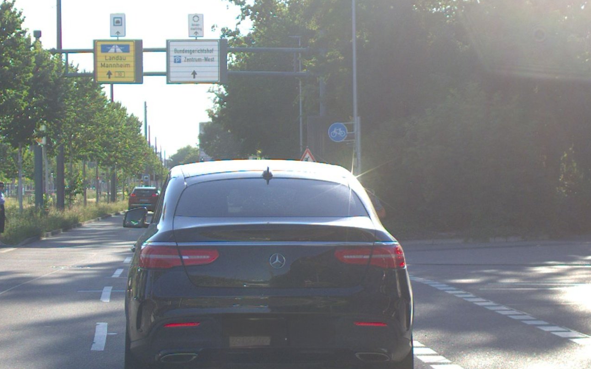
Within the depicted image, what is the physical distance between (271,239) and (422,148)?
116ft

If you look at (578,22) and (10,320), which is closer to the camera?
(10,320)

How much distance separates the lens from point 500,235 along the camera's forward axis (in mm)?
43021

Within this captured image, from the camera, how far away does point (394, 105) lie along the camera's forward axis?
169ft

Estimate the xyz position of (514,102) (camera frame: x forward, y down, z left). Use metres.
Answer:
(45.29, -2.31, -6.22)

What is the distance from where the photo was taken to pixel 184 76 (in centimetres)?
6079

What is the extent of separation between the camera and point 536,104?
54.2m

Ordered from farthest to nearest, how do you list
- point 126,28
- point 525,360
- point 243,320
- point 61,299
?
1. point 126,28
2. point 61,299
3. point 525,360
4. point 243,320

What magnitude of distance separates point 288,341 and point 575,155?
4409 cm

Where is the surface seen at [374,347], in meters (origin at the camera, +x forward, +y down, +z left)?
(9.92, 1.01, -0.50)

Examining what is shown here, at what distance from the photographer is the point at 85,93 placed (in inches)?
2594

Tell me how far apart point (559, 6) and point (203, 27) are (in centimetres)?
1678

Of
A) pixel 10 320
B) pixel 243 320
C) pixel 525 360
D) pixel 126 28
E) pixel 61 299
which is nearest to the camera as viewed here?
pixel 243 320

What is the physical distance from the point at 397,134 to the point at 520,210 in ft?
14.5

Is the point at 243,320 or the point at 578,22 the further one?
the point at 578,22

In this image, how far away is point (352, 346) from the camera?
9883 mm

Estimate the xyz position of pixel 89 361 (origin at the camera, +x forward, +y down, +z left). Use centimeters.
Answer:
(1386, 155, 181)

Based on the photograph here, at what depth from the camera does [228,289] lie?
9.90m

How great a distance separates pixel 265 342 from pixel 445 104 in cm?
4107

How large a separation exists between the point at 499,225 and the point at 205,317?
1360 inches

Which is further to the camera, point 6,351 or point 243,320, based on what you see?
point 6,351

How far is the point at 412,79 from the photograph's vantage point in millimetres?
51252

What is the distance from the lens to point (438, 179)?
4467cm
